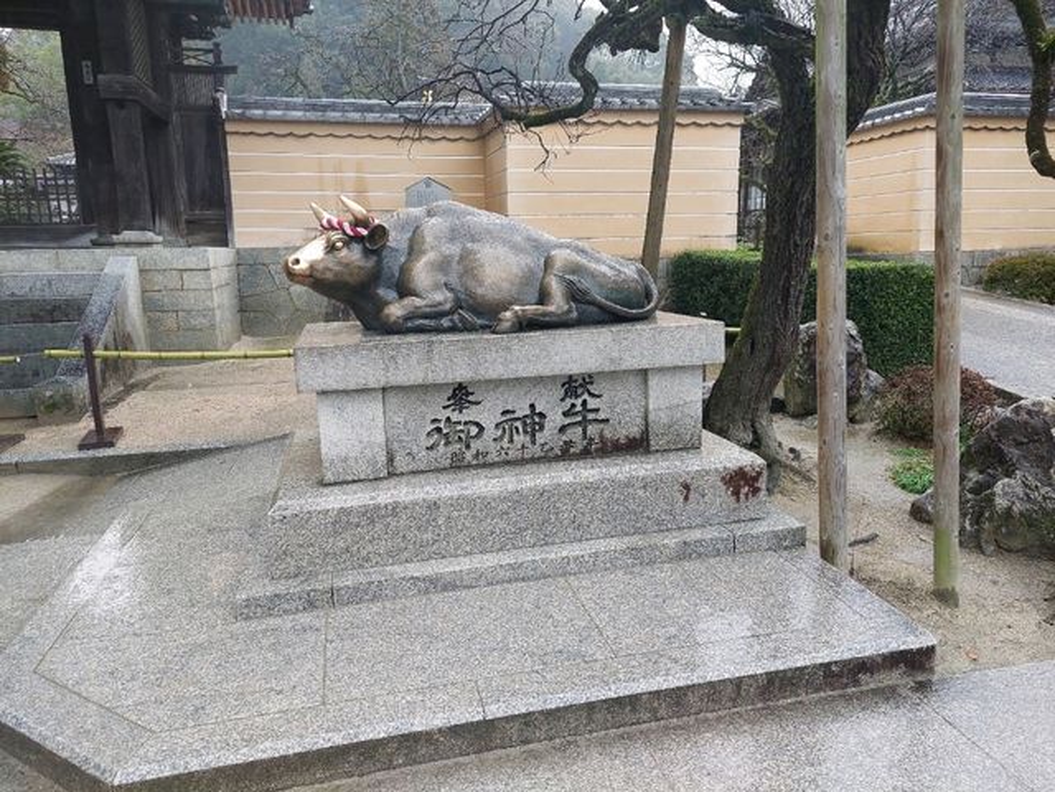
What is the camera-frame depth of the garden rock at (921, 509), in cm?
536.3
